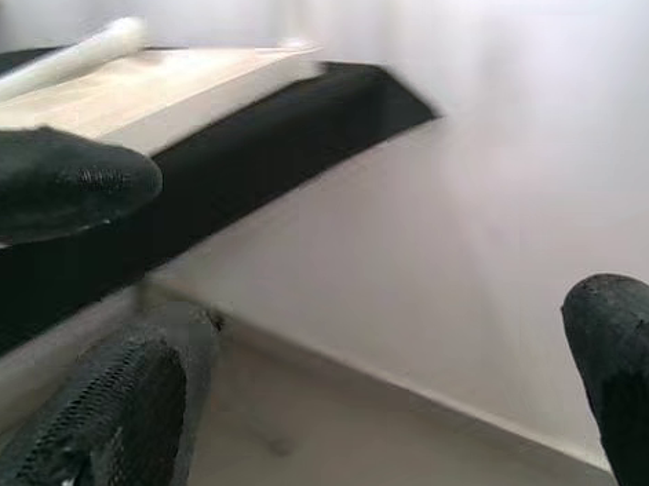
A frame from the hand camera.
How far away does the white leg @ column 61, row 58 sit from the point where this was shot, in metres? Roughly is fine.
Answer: 0.70 m
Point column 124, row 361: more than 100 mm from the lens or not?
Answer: no
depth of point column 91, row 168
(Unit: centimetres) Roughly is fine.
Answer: 14 cm
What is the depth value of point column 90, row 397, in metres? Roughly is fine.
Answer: 0.07 m
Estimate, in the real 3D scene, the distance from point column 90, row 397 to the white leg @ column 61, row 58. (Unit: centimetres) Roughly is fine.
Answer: 73 cm
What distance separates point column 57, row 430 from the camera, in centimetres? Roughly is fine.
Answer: 6 cm
